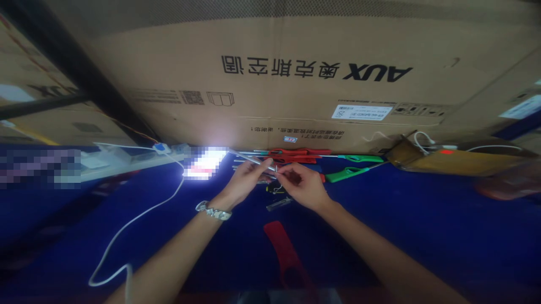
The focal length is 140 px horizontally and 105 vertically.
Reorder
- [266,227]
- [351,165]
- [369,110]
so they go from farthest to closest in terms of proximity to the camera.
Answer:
[351,165], [369,110], [266,227]

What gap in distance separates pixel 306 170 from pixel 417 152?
0.39 meters

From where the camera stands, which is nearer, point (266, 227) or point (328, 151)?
point (266, 227)

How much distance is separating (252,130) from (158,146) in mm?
277

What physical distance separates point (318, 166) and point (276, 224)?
23.5 centimetres

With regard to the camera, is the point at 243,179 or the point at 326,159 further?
the point at 326,159

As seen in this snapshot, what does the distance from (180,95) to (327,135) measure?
423 mm

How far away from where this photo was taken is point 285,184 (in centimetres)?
25.9

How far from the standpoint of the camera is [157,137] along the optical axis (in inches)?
17.24

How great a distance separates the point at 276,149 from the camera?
1.522ft

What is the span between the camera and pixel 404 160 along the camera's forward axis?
17.47 inches

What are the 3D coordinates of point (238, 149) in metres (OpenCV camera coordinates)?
(-0.130, -0.013, 0.489)

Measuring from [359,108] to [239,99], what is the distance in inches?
11.98

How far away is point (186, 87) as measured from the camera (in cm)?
31.0

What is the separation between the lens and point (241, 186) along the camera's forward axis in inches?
9.61

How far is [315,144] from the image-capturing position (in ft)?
1.52

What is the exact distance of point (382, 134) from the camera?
1.403 ft

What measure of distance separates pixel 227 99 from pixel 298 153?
0.963 ft

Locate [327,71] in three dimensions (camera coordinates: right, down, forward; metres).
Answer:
(0.109, -0.218, 0.280)

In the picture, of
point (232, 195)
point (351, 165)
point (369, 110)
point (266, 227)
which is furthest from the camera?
point (351, 165)

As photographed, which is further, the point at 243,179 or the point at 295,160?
the point at 295,160

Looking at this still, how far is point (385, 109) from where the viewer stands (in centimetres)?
35.3

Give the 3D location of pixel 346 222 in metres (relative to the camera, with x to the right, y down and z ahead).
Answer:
(0.118, 0.154, 0.225)
